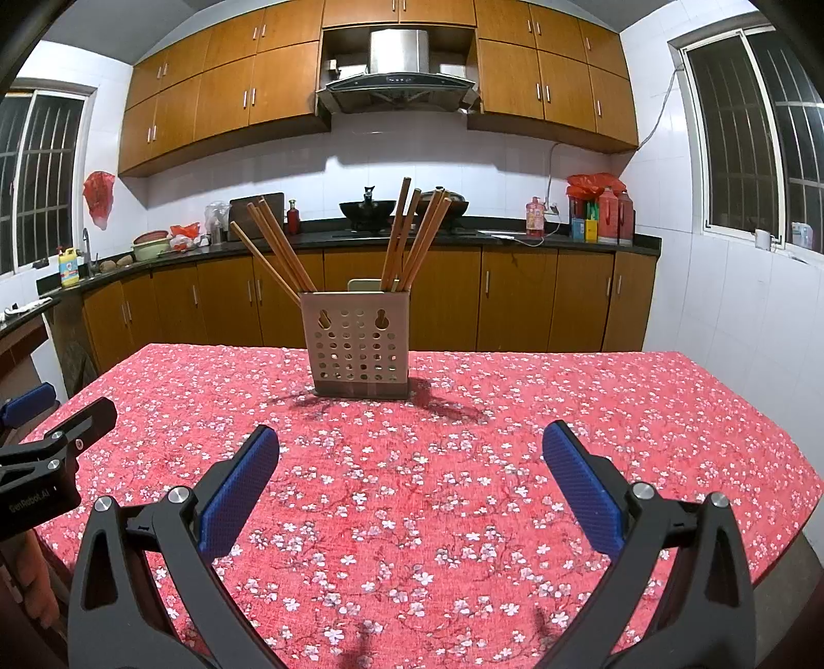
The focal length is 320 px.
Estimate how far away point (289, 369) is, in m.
0.477
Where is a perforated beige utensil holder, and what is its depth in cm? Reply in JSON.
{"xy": [356, 333], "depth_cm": 37.5}
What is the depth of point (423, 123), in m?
1.715
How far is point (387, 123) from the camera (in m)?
1.709
